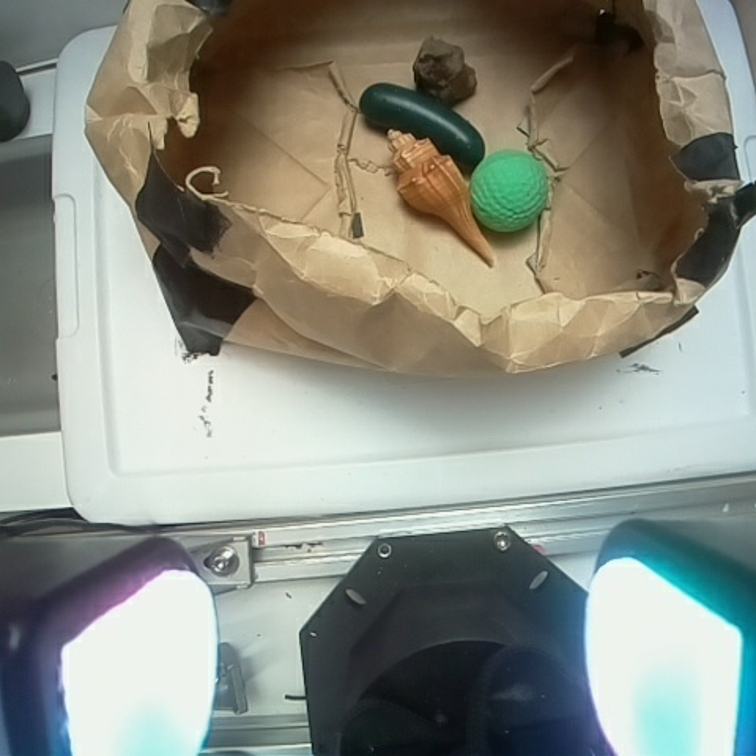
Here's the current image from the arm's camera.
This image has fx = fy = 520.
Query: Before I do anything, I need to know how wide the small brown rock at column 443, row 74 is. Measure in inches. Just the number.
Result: 1.4
